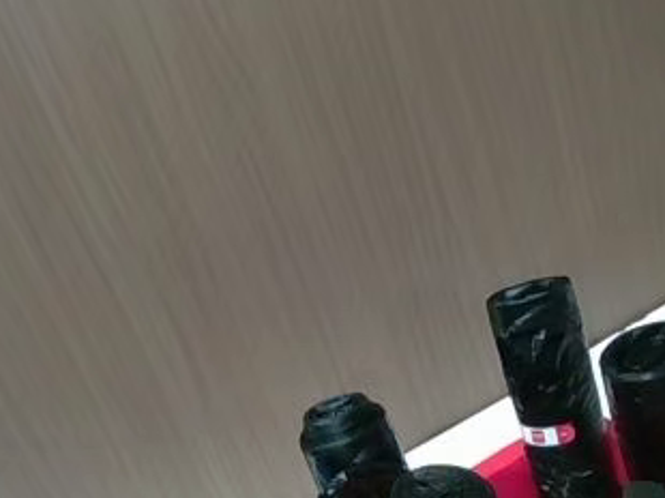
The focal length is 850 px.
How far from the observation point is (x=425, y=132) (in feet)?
1.955

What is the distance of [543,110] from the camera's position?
2.060 ft

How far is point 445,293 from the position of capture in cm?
62.6

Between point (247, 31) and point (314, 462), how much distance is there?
0.284 meters

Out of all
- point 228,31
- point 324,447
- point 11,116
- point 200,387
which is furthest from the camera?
point 200,387

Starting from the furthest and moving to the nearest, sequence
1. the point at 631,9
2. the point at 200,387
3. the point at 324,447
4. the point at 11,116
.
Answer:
1. the point at 631,9
2. the point at 200,387
3. the point at 11,116
4. the point at 324,447

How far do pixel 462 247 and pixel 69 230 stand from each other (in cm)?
27.3

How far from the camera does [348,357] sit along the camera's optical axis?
60.7 cm

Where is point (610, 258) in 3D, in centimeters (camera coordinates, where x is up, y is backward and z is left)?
(-0.8, -67.9, -22.9)

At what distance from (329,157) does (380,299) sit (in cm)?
11.0

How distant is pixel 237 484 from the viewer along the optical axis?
59.3 centimetres

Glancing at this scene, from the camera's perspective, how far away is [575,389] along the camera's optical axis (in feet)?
1.402

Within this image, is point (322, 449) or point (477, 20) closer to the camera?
point (322, 449)

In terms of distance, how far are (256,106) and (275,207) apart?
67 millimetres

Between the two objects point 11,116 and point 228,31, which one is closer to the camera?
point 11,116

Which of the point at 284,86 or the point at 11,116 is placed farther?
the point at 284,86

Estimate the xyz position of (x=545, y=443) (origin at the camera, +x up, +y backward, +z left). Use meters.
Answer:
(-0.102, -0.434, -0.112)

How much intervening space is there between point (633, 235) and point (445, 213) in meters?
0.182

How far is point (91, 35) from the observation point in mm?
506

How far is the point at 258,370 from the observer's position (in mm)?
584

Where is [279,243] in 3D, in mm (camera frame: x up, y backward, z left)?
(4, -572, 34)

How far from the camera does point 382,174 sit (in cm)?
59.0

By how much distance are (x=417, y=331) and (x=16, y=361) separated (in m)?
0.270
